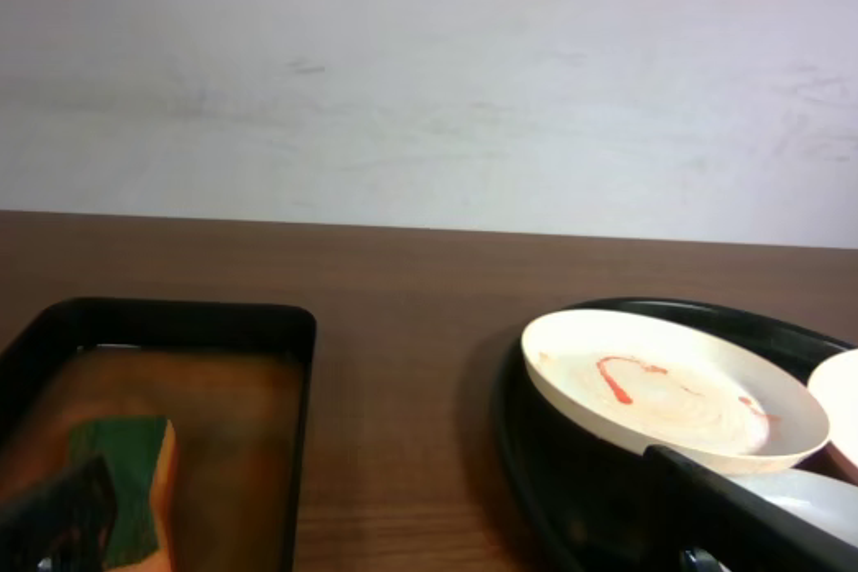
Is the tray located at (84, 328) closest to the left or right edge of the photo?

left

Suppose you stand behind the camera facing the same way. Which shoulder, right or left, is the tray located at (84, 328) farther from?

right

